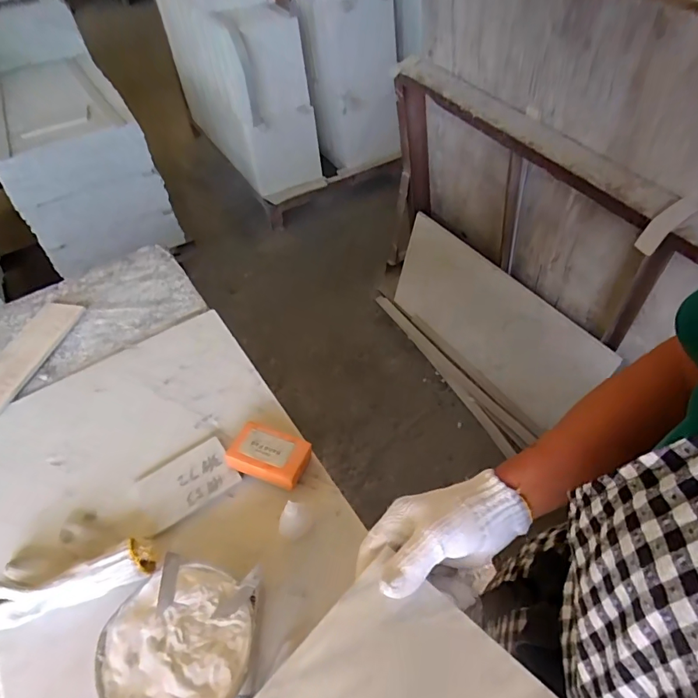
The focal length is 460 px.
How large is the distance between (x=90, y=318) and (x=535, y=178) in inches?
38.40

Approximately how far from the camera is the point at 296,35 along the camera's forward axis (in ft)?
5.98

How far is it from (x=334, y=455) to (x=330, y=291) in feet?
2.31

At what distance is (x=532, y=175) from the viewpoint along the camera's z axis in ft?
3.52

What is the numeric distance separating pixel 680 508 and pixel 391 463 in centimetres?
126.0

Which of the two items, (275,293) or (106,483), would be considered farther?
(275,293)

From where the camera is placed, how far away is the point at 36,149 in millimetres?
1408

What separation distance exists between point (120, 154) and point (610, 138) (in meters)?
1.40

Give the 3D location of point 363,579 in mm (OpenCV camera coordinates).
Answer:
(12, 185, 373)

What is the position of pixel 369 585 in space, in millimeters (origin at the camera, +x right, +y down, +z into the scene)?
(16, 186, 365)

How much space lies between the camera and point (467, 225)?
1496 mm

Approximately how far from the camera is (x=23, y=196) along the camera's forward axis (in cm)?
146.4

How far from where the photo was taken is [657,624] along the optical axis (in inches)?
8.32

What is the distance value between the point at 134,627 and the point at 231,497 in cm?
16.6

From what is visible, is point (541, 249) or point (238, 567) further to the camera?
point (541, 249)

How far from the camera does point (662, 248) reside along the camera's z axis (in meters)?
0.86

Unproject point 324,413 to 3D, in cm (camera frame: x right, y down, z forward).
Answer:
(-8.1, 21.2, 152.7)

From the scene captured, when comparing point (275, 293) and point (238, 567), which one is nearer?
point (238, 567)

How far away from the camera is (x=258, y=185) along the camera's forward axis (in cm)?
197.5

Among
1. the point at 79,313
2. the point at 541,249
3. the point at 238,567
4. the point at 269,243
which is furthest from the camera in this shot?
the point at 269,243

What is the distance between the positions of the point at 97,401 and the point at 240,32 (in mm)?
1555

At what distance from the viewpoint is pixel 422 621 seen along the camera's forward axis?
341 mm

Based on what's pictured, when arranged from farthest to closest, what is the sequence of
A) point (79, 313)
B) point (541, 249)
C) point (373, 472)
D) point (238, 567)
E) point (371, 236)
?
point (371, 236), point (373, 472), point (541, 249), point (79, 313), point (238, 567)
